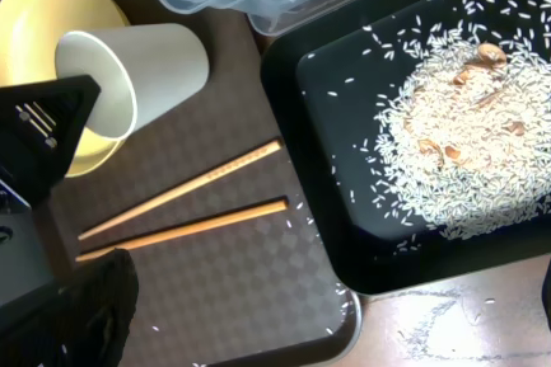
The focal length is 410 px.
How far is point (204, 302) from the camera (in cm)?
36.7
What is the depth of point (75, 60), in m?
0.278
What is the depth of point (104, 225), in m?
0.392
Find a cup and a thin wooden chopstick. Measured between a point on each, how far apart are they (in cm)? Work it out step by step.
Cup: pixel (144, 61), depth: about 26.8 cm
Thin wooden chopstick: pixel (269, 149), depth: about 32.9 cm
Offset in the image plane: about 9.3 cm
Depth offset = 32.9 - 26.8 = 6.1 cm
Distance = sqrt(offset in the image plane^2 + depth offset^2) = sqrt(9.3^2 + 6.1^2) = 11.1 cm
